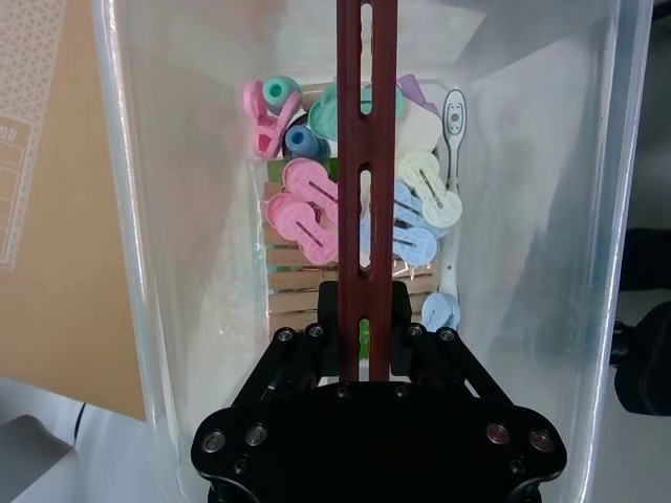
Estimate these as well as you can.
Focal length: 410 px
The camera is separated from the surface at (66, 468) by 51.3 cm.
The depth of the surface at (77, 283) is 47.4 cm.
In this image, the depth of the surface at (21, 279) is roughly 47.6 cm.
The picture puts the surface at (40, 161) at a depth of 45.4 cm.
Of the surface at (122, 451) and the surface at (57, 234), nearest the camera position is the surface at (57, 234).
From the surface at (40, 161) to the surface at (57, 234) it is 8.2 cm.
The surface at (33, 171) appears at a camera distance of 45.6 cm.
